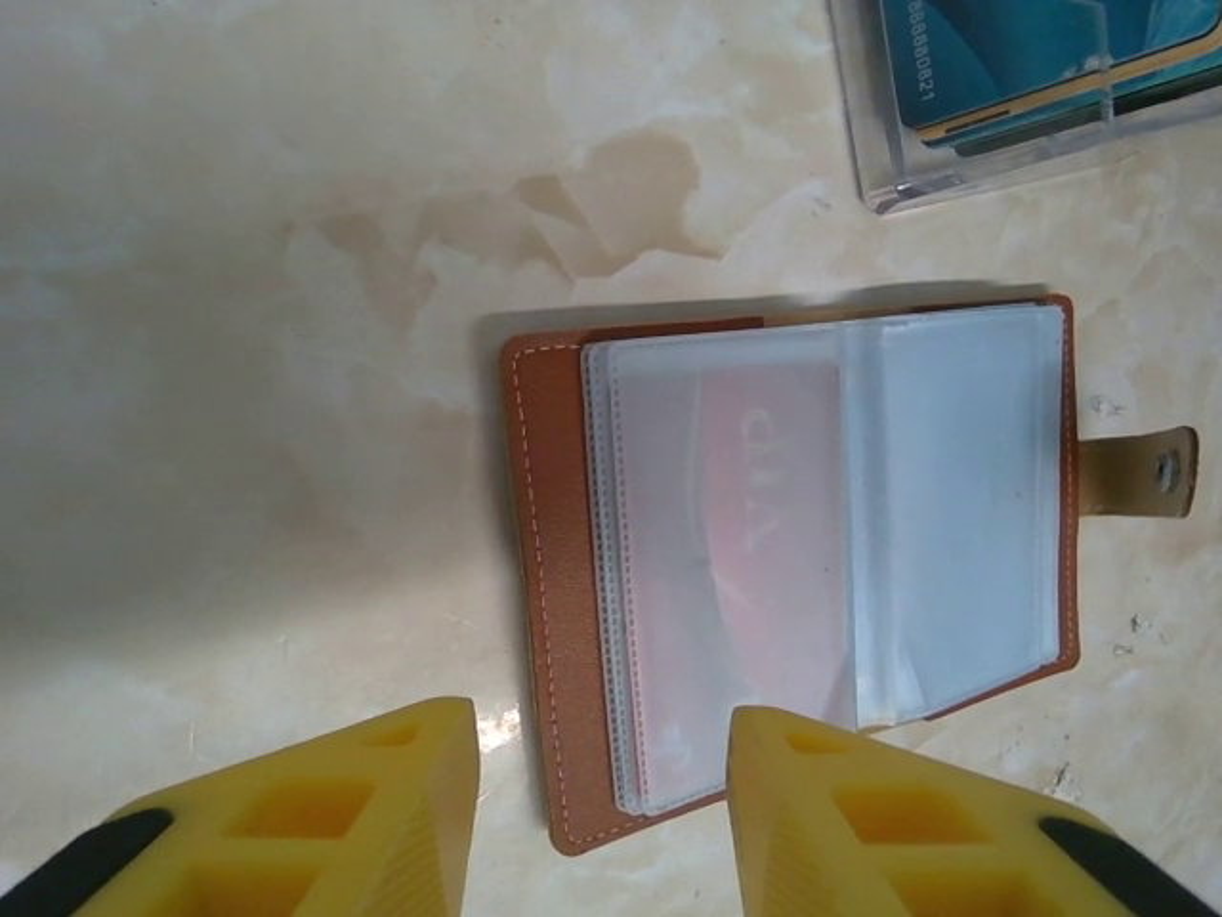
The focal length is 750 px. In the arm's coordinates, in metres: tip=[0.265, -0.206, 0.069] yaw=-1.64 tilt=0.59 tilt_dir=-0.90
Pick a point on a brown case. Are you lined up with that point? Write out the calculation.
Brown case: at (548, 574)
Going straight down, the gripper lands at: (474, 623)
Gap right in the image ≈ 0.012 m
Gap up in the image ≈ 0.010 m
Image right, in the arm's axes = (cos(yaw), sin(yaw)) = (cos(-1.64), sin(-1.64)) = (-0.069, -0.998)
Image up, in the arm's axes = (-sin(yaw), cos(yaw)) = (0.998, -0.069)
Move = gap right × image right + gap up × image up = 0.012 × (-0.069, -0.998) + 0.010 × (0.998, -0.069) = (0.009, -0.013) m
New position = tip + move = (0.265, -0.206) + (0.009, -0.013) = (0.274, -0.219) m
Length of the move = √(0.009² + (-0.013)²) = 0.016 m
Lined up (within 0.02 m)? 0.016 < 0.02, so yes
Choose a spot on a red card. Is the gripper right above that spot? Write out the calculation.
Red card: at (764, 516)
Going straight down, the gripper lands at: (474, 623)
Gap right in the image ≈ 0.059 m
Gap up in the image ≈ 0.019 m
Image right, in the arm's axes = (cos(yaw), sin(yaw)) = (cos(-1.64), sin(-1.64)) = (-0.069, -0.998)
Image up, in the arm's axes = (-sin(yaw), cos(yaw)) = (0.998, -0.069)
Move = gap right × image right + gap up × image up = 0.059 × (-0.069, -0.998) + 0.019 × (0.998, -0.069) = (0.015, -0.060) m
New position = tip + move = (0.265, -0.206) + (0.015, -0.060) = (0.280, -0.266) m
Length of the move = √(0.015² + (-0.060)²) = 0.062 m
Lined up (within 0.02 m)? 0.062 ≥ 0.02, so no
